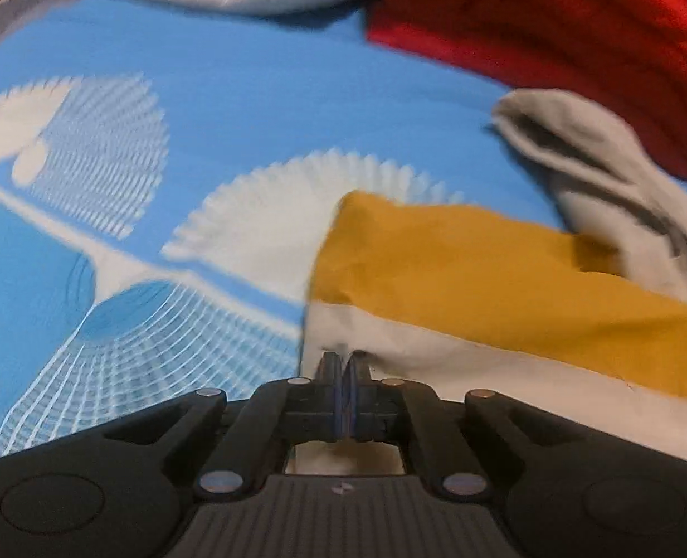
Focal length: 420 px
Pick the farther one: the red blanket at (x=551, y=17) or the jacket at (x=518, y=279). red blanket
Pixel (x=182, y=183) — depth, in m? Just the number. 0.251
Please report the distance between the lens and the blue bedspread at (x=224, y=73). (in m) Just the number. 0.336
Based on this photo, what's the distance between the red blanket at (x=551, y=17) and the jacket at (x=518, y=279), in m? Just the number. 0.362
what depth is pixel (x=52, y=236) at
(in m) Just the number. 0.207
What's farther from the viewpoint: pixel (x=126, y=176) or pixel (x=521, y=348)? pixel (x=126, y=176)
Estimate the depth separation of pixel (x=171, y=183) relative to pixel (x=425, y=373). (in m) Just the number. 0.072
